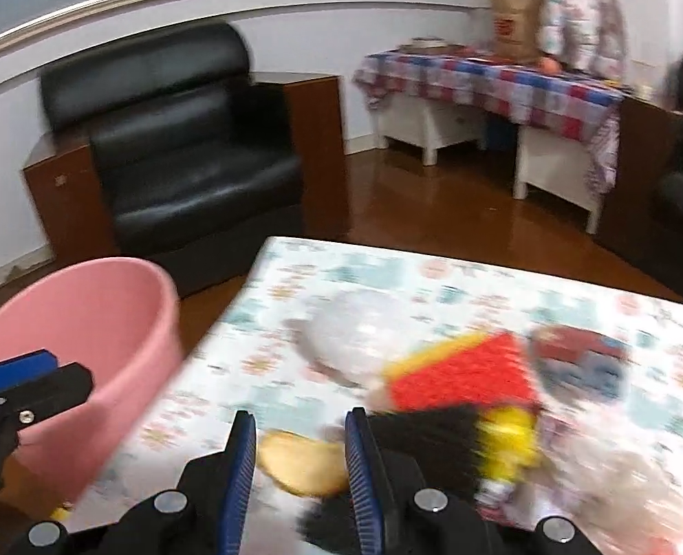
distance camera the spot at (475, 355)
The range from the camera to the spot at (475, 355) is 24.5 centimeters.

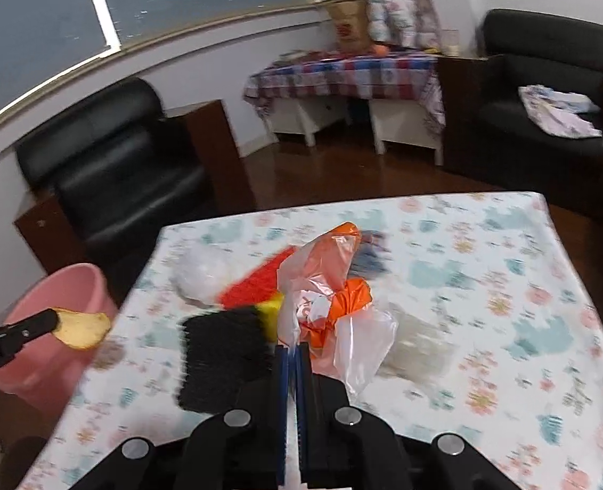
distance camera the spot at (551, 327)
The range from the camera to the spot at (551, 327) is 20.8 centimeters.

